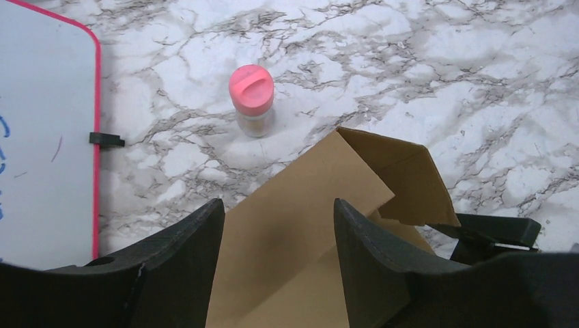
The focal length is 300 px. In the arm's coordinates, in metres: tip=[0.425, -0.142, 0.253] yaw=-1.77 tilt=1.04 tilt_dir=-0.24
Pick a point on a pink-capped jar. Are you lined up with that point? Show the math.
Pink-capped jar: pixel (251, 99)
Where the gripper would land, going straight down: (276, 208)
Gap right in the picture ≈ -0.022 m
Gap up in the picture ≈ 0.100 m
Picture right, in the arm's axes = (cos(yaw), sin(yaw)) = (cos(-1.77), sin(-1.77)) = (-0.198, -0.980)
Picture up, in the arm's axes = (-sin(yaw), cos(yaw)) = (0.980, -0.198)
Move = gap right × picture right + gap up × picture up = -0.022 × (-0.198, -0.980) + 0.100 × (0.980, -0.198) = (0.102, 0.002) m
Target = tip + move = (0.425, -0.142) + (0.102, 0.002) = (0.527, -0.140) m
Length of the move = √(0.102² + 0.002²) = 0.102 m
Lined up (within 0.02 m)? 0.102 ≥ 0.02, so no
